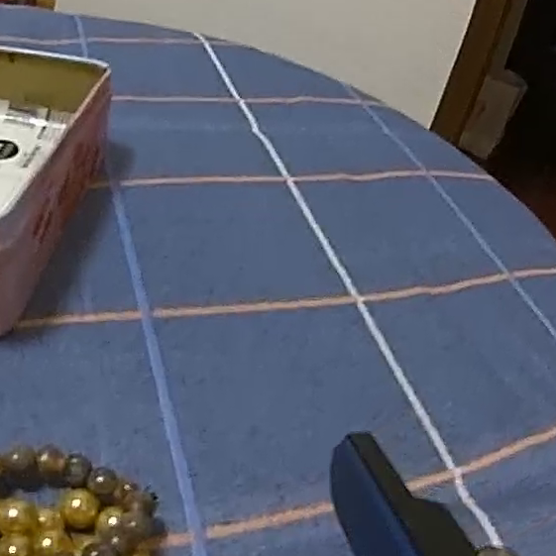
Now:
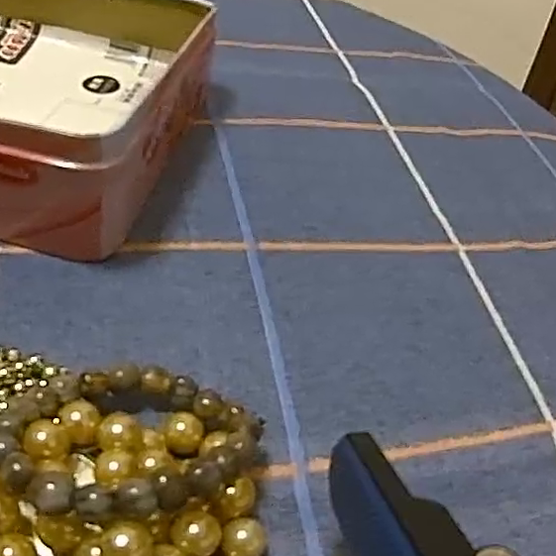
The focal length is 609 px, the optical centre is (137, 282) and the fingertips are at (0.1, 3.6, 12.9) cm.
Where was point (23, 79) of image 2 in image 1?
out of view
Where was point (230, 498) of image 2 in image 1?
out of view
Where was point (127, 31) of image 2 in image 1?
[27, 92]
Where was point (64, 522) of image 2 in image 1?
out of view
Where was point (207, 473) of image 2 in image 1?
[102, 554]
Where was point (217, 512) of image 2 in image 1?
out of view
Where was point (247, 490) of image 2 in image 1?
out of view
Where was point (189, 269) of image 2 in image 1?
[85, 341]
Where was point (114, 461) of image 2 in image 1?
[13, 544]
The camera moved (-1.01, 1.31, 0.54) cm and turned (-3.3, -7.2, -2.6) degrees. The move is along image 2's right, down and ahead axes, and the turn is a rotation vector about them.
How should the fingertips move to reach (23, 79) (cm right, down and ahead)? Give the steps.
Match in image 1: out of view, so can't triangulate
Depth by eye: about 29.4 cm
Right of the camera: about -5.8 cm
Down from the camera: about -10.3 cm
From the fingertips = (right, down, depth) - fingertips = (-5.8, -10.3, 29.4) - (0.1, 3.6, 12.9) = (-5.9, -13.9, 16.5) cm
Between the fingers? no
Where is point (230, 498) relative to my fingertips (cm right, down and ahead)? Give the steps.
Match in image 1: out of view, so can't triangulate
Depth by eye: about 13.2 cm
Right of the camera: about 2.1 cm
Down from the camera: about 5.0 cm
From the fingertips = (right, down, depth) - fingertips = (2.1, 5.0, 13.2) - (0.1, 3.6, 12.9) = (2.0, 1.4, 0.3) cm
Between the fingers? maybe
